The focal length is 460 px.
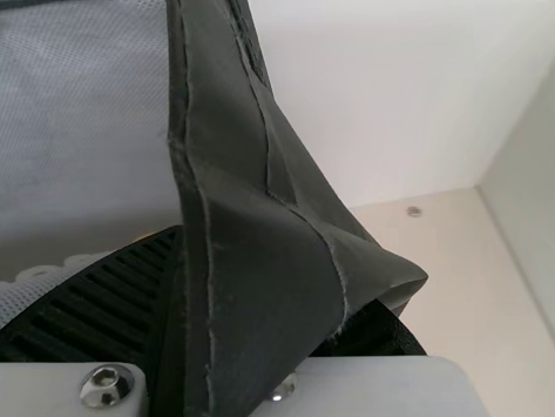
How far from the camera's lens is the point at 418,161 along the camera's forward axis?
1.655 ft

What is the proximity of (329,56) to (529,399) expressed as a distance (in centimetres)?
36.1

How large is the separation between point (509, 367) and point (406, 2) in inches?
13.71

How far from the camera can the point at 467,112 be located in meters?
0.451

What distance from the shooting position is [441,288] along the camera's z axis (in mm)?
499

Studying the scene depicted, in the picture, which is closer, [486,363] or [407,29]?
[407,29]

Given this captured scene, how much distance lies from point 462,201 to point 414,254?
9.7 cm

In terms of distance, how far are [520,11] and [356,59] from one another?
0.422 ft

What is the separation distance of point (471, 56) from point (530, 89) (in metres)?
0.088

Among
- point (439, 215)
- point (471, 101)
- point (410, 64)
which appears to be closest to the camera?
point (410, 64)

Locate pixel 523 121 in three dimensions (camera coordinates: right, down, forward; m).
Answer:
(0.242, -0.086, 0.467)

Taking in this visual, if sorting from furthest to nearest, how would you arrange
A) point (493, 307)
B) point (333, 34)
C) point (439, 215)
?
1. point (439, 215)
2. point (493, 307)
3. point (333, 34)

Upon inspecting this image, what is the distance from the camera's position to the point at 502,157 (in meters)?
0.510

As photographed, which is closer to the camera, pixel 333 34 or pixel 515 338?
pixel 333 34

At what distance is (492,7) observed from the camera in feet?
1.162

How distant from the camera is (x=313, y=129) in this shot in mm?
431

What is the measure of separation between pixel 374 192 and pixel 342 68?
197 millimetres

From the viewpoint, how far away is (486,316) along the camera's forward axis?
0.481m

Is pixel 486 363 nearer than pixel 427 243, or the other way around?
pixel 486 363

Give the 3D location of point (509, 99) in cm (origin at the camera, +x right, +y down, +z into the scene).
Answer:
(21.9, -10.3, 44.7)

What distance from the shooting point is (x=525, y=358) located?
45.8cm

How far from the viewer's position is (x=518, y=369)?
0.453 metres

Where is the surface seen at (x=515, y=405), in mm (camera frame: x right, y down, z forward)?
(219, 182, 435)
